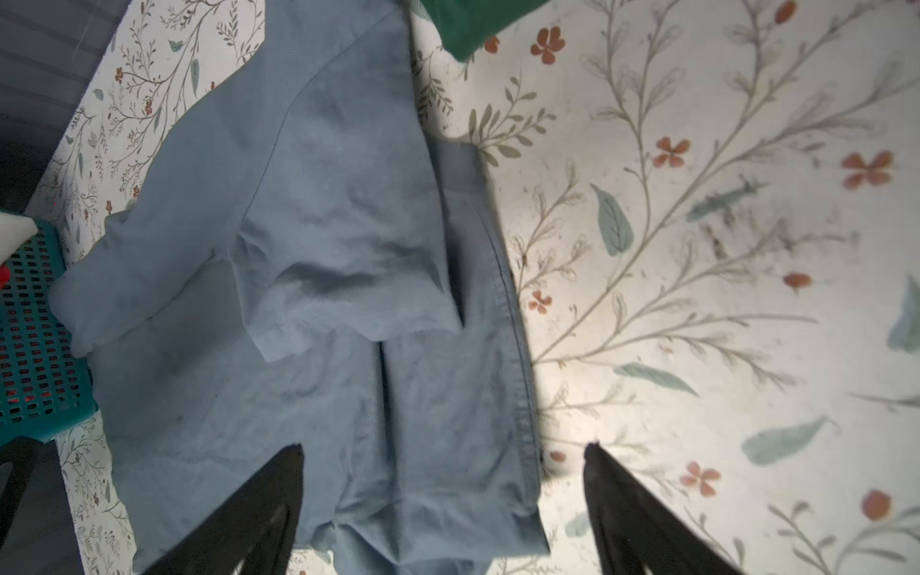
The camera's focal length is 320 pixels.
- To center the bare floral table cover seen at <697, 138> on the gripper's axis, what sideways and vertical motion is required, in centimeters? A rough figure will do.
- The alignment correction needed for the bare floral table cover seen at <697, 138> in the gripper's frame is 11 cm to the right and 8 cm up.
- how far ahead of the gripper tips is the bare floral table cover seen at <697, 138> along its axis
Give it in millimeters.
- The bare floral table cover seen at <697, 138>: 89 mm.
